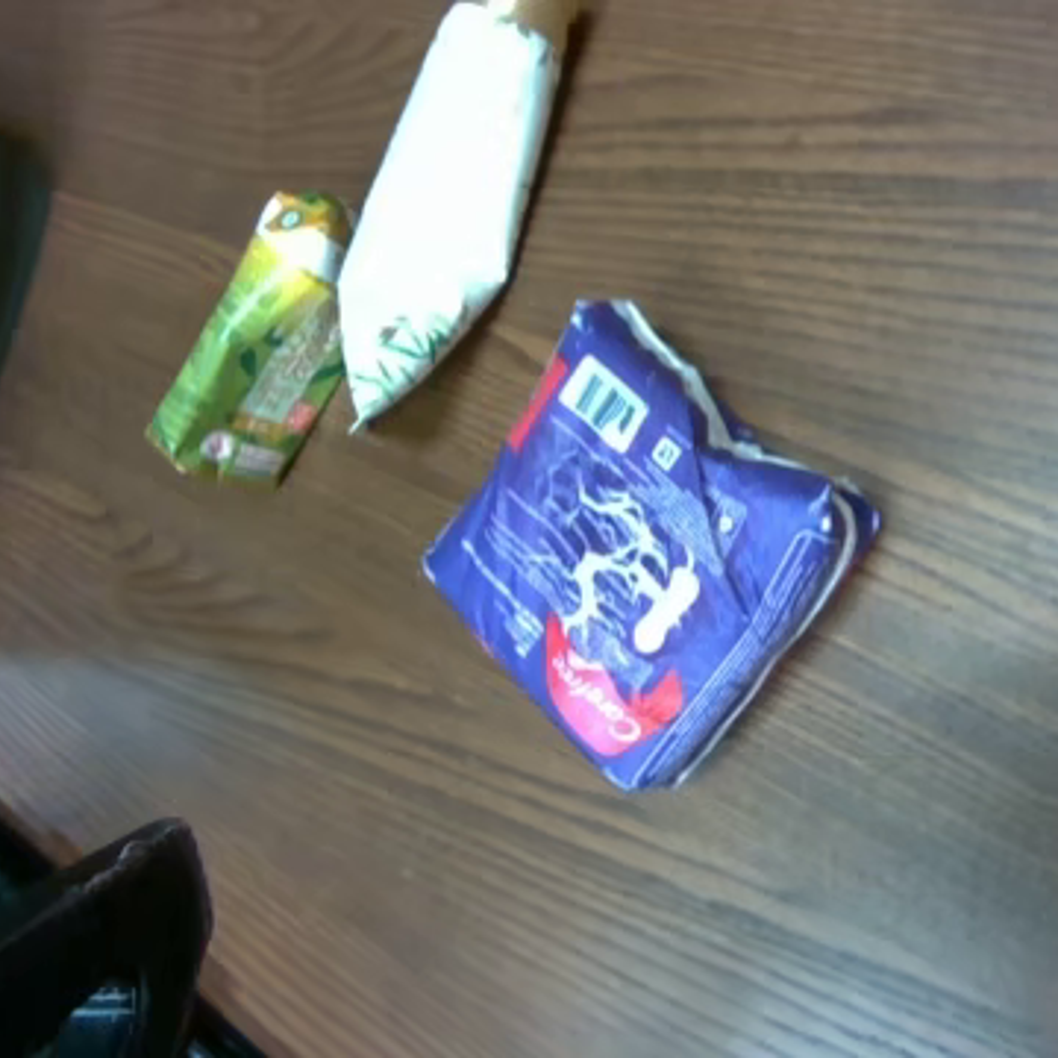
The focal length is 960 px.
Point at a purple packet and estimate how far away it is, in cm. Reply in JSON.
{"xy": [642, 559], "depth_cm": 31.3}
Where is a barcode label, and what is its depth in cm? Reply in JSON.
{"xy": [595, 395], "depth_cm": 32.7}
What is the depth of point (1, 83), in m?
0.618
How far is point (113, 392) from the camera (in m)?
0.543
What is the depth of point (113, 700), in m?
0.526
